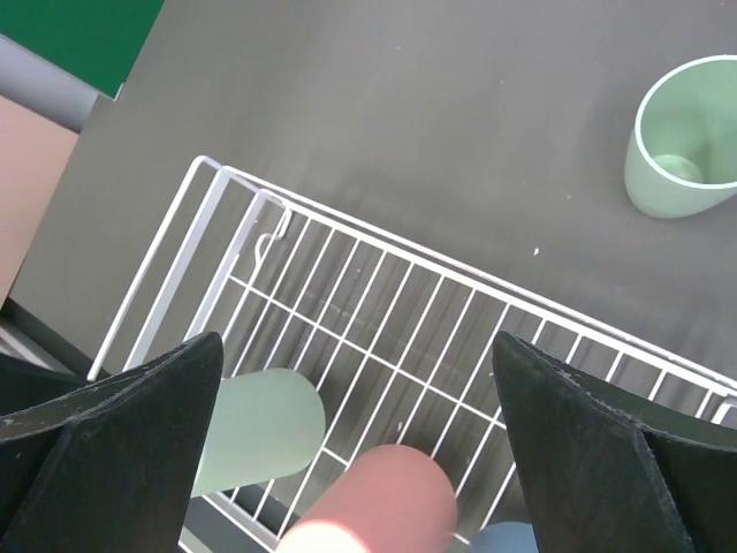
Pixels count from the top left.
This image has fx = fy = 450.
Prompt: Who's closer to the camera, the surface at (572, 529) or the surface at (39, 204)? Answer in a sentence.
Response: Comparing the surface at (572, 529) and the surface at (39, 204), the smaller distance from the camera belongs to the surface at (572, 529).

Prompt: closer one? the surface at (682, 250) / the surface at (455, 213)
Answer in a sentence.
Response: Of the surface at (682, 250) and the surface at (455, 213), the one in front from the camera's view is the surface at (682, 250).

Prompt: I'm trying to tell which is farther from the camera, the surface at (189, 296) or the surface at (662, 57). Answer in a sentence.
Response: Comparing the surface at (662, 57) and the surface at (189, 296), the more distant object is the surface at (189, 296).

